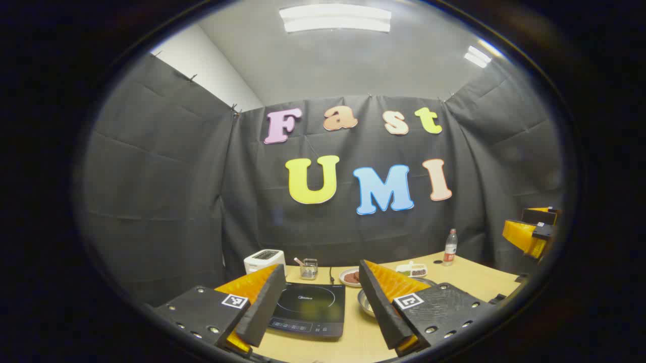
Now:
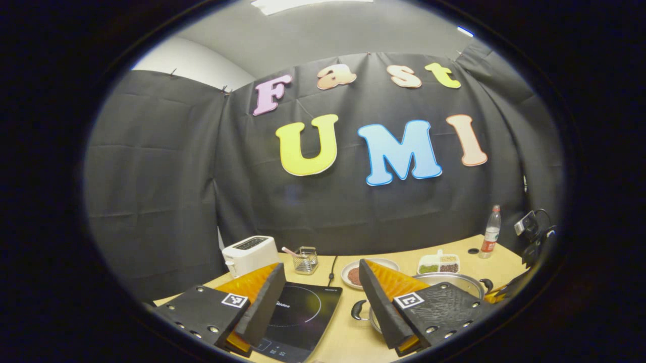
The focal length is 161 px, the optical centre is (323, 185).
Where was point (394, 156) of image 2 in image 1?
[379, 193]
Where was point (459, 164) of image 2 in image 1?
[428, 199]
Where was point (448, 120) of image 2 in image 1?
[424, 164]
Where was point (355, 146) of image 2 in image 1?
[350, 183]
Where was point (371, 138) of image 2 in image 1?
[362, 178]
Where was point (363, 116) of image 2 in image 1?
[358, 157]
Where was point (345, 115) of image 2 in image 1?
[345, 156]
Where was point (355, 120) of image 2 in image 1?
[352, 161]
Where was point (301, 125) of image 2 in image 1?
[308, 161]
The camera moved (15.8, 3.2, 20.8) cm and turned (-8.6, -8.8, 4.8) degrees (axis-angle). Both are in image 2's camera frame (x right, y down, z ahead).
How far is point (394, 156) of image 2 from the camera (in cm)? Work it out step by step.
In image 1: (379, 193)
Lens distortion: too large to triangulate
Depth by eye: about 69.4 cm
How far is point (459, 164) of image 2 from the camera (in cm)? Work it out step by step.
In image 1: (428, 199)
Lens distortion: too large to triangulate
Depth by eye: about 59.7 cm
